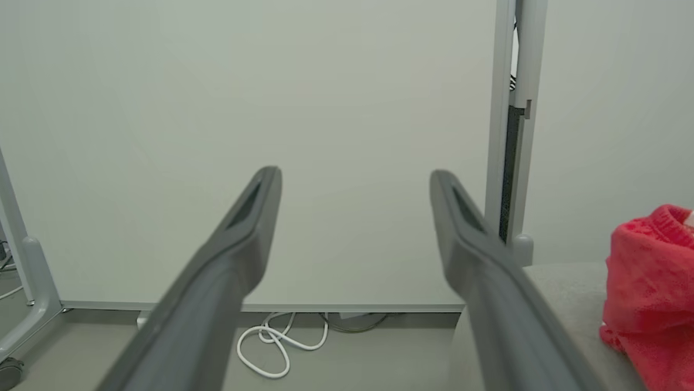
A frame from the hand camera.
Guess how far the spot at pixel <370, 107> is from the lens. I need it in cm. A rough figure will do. 65 centimetres
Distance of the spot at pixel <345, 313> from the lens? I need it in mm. 890 millimetres
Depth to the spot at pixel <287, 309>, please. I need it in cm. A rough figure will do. 84 centimetres
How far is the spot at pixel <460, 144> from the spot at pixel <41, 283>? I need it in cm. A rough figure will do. 95 centimetres
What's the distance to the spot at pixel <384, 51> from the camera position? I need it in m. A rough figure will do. 0.61 metres
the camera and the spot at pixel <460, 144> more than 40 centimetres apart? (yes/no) Yes
